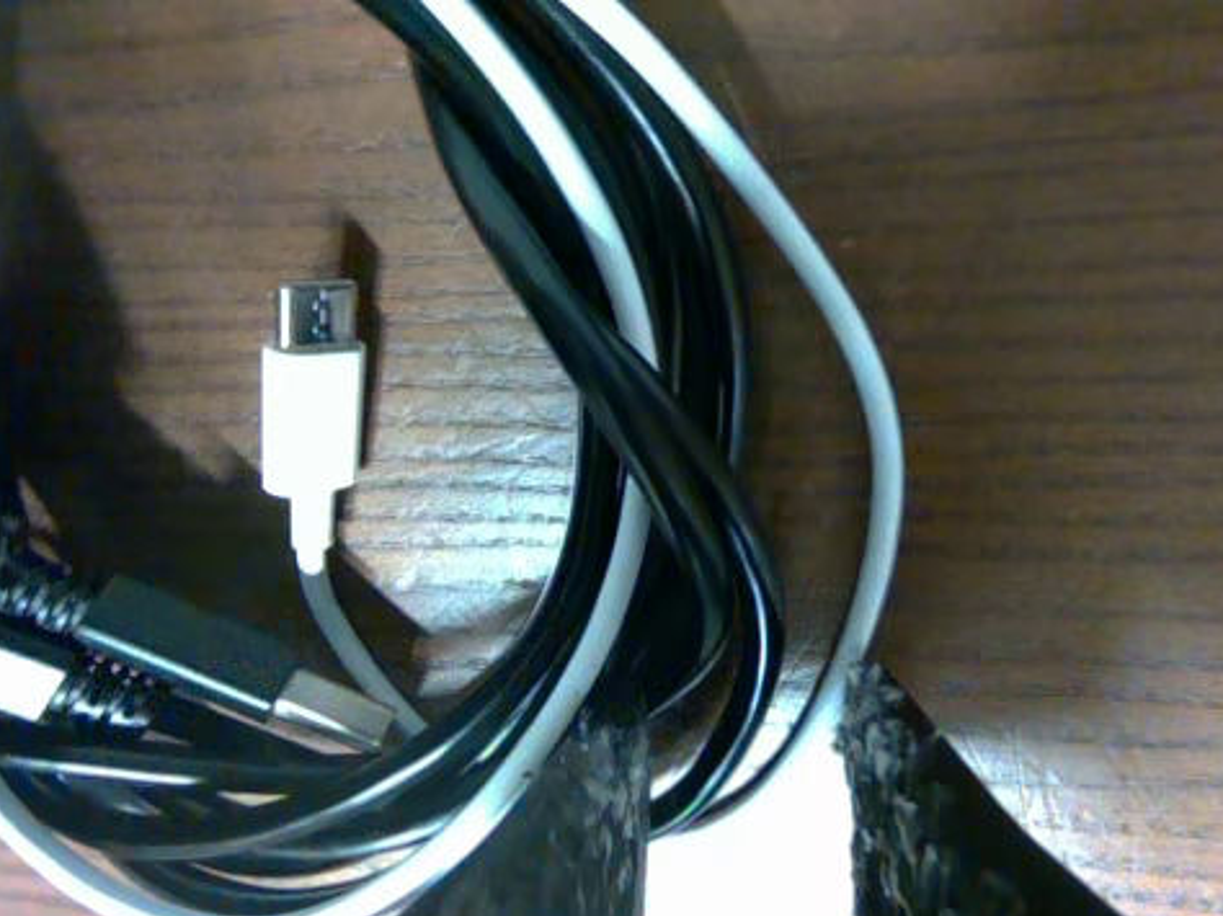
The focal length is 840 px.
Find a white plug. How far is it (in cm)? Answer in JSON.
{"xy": [316, 352], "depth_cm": 9.1}
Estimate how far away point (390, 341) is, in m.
0.093
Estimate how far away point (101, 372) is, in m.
0.100
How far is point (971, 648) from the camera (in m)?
0.092
